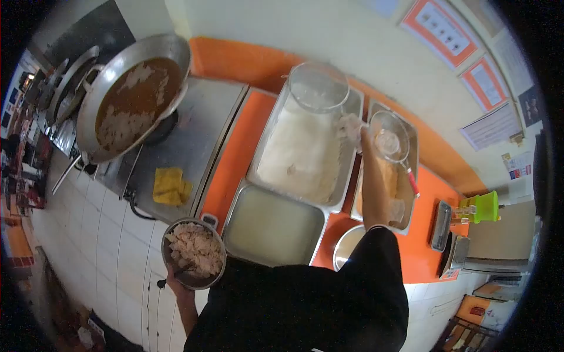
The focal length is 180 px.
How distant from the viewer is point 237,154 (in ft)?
2.276

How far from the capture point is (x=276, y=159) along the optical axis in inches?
27.58

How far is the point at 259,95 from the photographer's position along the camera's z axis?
753 mm

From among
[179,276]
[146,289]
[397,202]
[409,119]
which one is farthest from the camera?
[146,289]

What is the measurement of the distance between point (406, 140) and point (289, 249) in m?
0.686

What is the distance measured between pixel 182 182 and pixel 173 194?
6.4 cm

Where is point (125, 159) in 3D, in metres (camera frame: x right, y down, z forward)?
(-0.637, -0.068, 0.593)

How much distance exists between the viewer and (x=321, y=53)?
64.1 cm

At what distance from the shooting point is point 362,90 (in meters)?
0.697

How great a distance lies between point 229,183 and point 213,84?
1.615 feet

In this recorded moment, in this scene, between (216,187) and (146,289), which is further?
(146,289)

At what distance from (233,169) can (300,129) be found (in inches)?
12.47

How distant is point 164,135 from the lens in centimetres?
66.6

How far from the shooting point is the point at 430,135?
2.121ft

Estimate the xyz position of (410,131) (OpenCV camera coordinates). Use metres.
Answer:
(0.670, -0.213, 0.662)

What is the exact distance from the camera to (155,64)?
0.507 m

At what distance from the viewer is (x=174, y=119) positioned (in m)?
0.688

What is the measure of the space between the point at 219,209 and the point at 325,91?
619 millimetres

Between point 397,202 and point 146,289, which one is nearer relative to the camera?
point 397,202

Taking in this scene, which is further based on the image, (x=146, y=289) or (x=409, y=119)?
(x=146, y=289)

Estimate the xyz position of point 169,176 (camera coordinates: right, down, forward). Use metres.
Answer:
(-0.412, 0.005, 0.648)

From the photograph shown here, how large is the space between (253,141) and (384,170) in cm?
63.6

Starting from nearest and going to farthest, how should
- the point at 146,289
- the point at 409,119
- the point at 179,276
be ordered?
the point at 179,276
the point at 409,119
the point at 146,289
